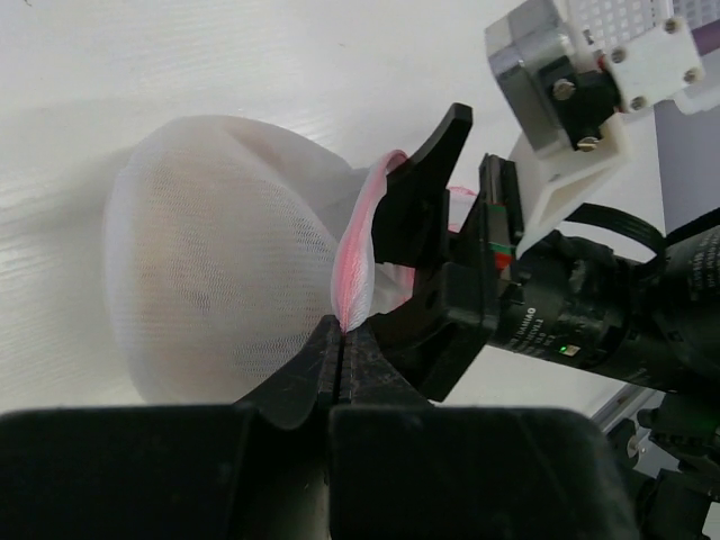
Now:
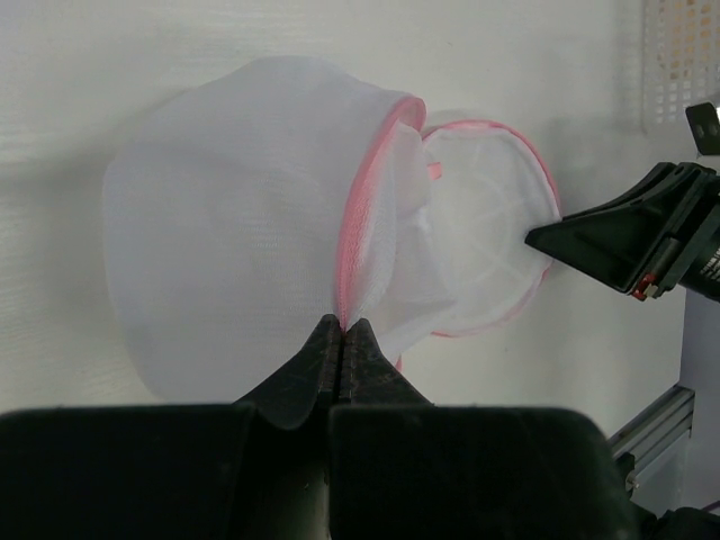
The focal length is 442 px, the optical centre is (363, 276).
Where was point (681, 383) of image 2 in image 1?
hidden
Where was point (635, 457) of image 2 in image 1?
[634, 423]
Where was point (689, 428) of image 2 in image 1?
hidden
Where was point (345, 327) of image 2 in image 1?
on the gripper
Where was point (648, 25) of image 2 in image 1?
out of view
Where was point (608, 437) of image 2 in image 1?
[601, 406]
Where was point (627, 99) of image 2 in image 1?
hidden
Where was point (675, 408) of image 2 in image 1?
hidden
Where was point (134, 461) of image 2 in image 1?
on the gripper
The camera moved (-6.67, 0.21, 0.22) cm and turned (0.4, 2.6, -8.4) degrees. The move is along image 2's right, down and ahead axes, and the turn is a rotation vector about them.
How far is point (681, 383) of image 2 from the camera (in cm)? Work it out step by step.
In image 1: hidden, so can't triangulate
Depth ~ 70.0 cm
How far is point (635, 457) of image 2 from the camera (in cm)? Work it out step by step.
In image 1: (634, 423)
Lens distortion: small
With the camera's turn undone = (634, 423) rotated by (-0.4, -2.6, 8.4) degrees = (584, 458)
Disparity in x = 584 - 635 = -51 px
Pixels from centre = 584 - 363 = 221 px
Depth = (focal length * move right - pixels from centre * move ahead) / disparity = (442 * (-6.67) - 221 * 0.22) / (-51) = (-2948.14 - 48.62) / (-51) = -2996.76 / (-51) = 58.8 cm
